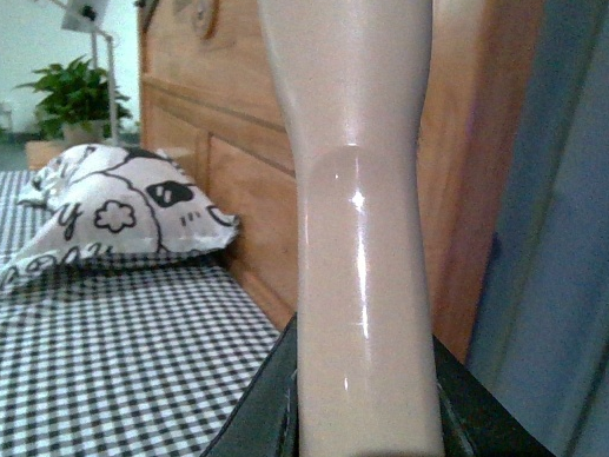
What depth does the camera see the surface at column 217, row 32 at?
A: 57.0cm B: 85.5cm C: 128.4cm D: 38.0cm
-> B
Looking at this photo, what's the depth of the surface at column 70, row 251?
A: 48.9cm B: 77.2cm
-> B
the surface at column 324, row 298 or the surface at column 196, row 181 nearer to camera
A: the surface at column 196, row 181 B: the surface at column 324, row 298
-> B
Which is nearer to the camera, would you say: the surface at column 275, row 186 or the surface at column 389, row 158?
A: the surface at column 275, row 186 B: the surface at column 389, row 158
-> B
